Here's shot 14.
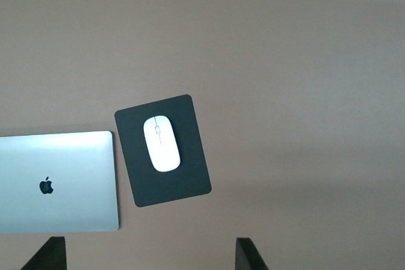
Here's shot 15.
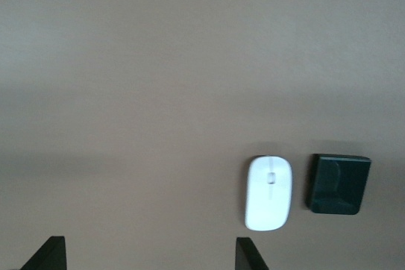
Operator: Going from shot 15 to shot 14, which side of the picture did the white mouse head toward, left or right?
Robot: left
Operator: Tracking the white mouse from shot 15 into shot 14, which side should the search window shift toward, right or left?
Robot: left
